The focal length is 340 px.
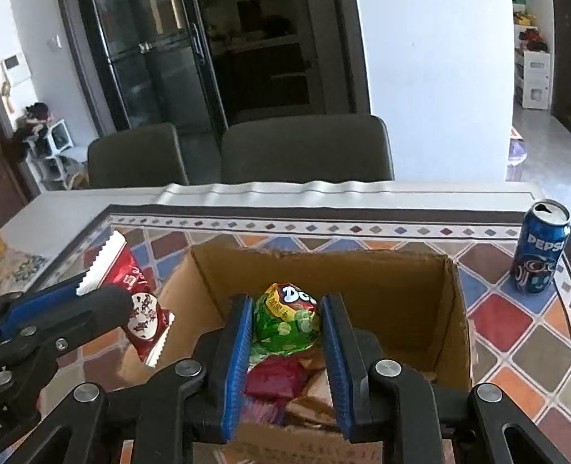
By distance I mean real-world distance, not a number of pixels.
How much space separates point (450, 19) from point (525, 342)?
1.15 meters

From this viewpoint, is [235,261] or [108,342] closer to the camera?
[235,261]

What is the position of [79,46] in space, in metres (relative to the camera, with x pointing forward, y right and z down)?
(1.469, -1.174, -1.024)

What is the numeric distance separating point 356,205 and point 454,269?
0.37 meters

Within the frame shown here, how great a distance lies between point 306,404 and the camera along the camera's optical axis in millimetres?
281

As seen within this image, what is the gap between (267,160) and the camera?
719mm

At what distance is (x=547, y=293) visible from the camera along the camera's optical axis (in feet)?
1.13

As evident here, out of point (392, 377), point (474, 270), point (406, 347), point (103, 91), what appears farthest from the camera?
point (103, 91)

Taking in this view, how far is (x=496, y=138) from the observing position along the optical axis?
3.868 ft

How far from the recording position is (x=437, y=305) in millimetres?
273

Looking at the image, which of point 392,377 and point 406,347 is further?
point 406,347

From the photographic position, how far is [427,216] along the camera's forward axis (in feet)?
1.72

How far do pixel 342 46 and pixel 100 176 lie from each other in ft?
3.39

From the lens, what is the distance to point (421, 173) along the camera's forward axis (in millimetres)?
1381

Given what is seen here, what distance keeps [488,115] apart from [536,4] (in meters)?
2.64

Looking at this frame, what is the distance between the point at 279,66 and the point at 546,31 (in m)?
2.74

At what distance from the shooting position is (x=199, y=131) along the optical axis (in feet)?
5.70

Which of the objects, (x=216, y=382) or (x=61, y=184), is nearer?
(x=216, y=382)

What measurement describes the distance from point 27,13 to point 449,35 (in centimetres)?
235.6

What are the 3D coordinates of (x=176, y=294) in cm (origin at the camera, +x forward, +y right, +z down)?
(28.8, -9.6, 5.6)

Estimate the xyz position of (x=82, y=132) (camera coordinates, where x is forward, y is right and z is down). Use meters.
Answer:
(1.811, -1.276, -0.604)

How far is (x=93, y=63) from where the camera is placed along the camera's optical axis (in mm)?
1582

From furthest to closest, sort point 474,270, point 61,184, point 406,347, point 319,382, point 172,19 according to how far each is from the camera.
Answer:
point 61,184 > point 172,19 > point 474,270 > point 406,347 > point 319,382
